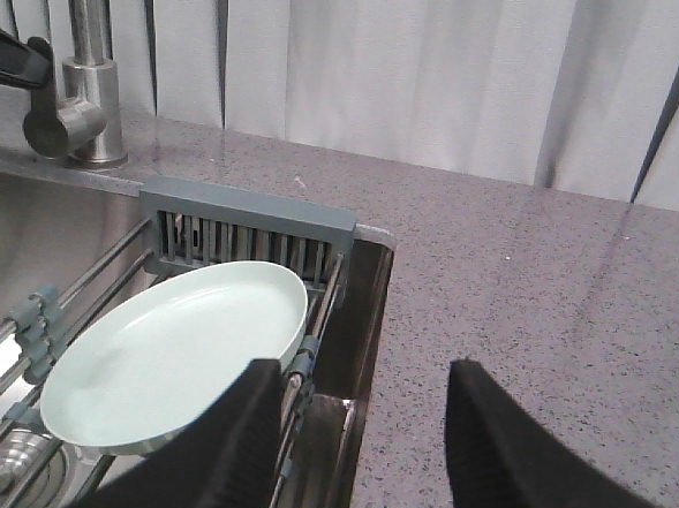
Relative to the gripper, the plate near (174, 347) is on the left.
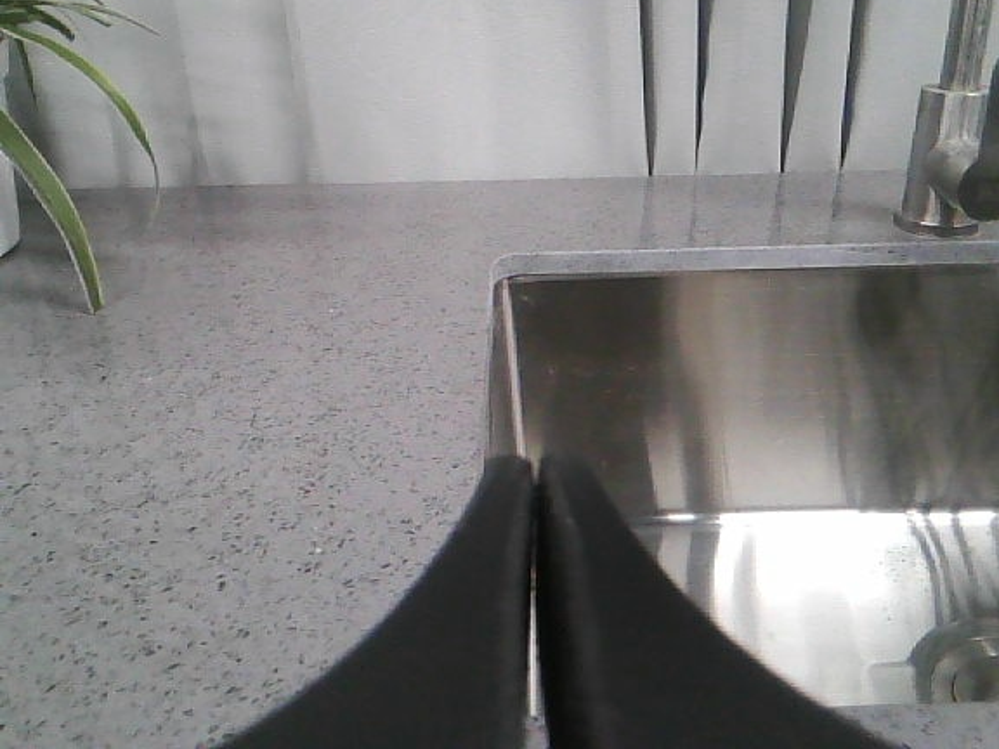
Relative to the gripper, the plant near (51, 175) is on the left.
